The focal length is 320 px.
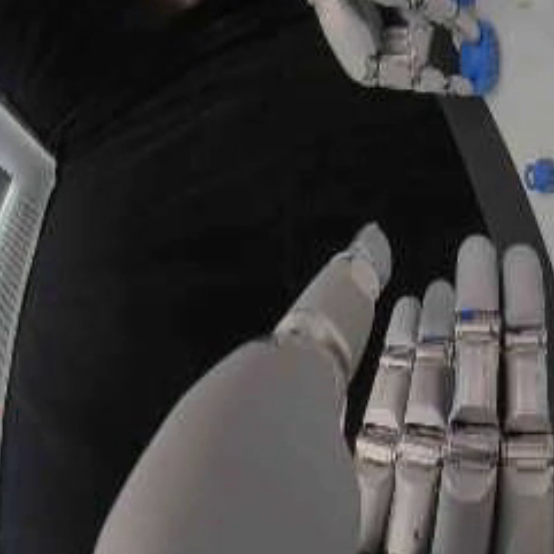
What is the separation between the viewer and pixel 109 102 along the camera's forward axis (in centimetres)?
151.5

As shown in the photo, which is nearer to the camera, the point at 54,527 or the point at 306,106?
the point at 54,527

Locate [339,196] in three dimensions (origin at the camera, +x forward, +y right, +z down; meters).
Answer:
(0.831, 0.160, -0.175)

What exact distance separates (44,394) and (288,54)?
1.341 meters

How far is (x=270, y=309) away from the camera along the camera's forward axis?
76.4cm

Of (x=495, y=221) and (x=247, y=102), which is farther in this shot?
(x=247, y=102)

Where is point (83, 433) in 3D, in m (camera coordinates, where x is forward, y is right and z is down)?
(0.778, -0.577, 0.325)

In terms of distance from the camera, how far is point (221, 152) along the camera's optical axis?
1060mm

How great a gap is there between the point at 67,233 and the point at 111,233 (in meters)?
0.334

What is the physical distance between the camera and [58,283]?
1.114 meters

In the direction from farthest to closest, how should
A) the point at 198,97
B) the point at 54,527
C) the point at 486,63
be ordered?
the point at 198,97
the point at 54,527
the point at 486,63

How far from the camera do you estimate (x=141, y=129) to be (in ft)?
4.411

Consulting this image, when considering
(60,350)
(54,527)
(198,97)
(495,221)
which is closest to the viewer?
(495,221)

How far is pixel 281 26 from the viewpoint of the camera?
1.349 metres

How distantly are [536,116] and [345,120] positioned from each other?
0.808 metres

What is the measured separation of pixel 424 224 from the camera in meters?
0.712

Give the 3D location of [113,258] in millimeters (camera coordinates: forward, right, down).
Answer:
(1043, -568, -74)

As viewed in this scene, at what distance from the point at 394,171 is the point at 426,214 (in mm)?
149

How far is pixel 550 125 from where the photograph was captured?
0.171m

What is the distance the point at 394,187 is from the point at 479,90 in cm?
57.0

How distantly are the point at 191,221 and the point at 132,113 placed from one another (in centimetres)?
84.4

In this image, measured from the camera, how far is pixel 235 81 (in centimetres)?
123.2
